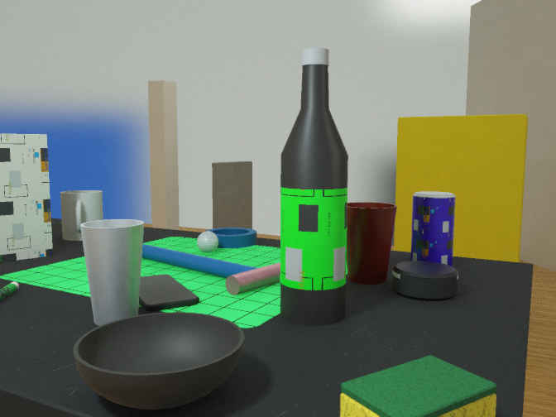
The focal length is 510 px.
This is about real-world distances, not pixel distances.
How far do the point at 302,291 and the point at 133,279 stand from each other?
18.6 centimetres

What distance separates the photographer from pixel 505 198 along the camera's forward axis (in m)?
2.27

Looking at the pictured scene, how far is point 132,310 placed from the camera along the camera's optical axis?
565 millimetres

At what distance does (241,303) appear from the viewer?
2.099 ft

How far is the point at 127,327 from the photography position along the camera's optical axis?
452 mm

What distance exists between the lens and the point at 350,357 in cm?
47.5

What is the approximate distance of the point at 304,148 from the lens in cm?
54.3

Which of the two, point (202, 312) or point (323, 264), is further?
point (202, 312)

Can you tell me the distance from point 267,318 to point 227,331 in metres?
0.14

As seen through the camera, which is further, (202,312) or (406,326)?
(202,312)

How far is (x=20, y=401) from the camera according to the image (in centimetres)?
40.5

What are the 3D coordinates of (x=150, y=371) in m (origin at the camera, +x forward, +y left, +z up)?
(0.435, 0.108, -0.139)

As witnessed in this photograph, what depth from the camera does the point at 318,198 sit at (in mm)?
543

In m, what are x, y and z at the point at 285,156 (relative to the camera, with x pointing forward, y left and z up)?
(0.558, -0.008, 0.057)

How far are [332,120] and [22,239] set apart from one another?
2.007 feet

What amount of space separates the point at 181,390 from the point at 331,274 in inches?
9.72

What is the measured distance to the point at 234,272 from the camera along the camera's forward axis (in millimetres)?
730

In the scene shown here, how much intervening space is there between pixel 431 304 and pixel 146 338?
0.36m

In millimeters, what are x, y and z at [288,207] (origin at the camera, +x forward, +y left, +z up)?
(559, -11, 1)

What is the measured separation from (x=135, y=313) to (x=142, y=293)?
0.276 ft
